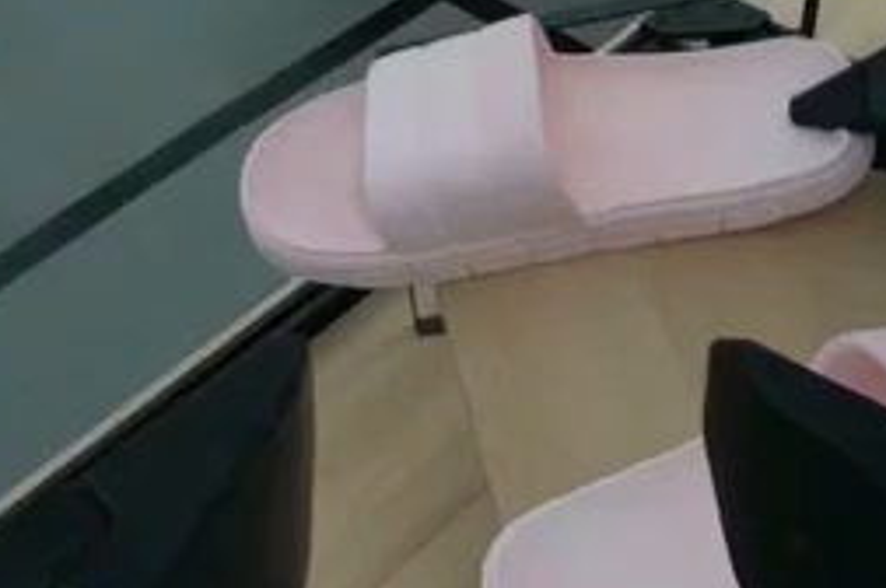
Does a 4 cm opening suffice to grasp the strap seen at (460, 173) across its width?
No

What's the distance to the strap seen at (460, 173) from the camera position? Tell me briefly.
The camera sees the strap seen at (460, 173) at a depth of 41.1 cm.

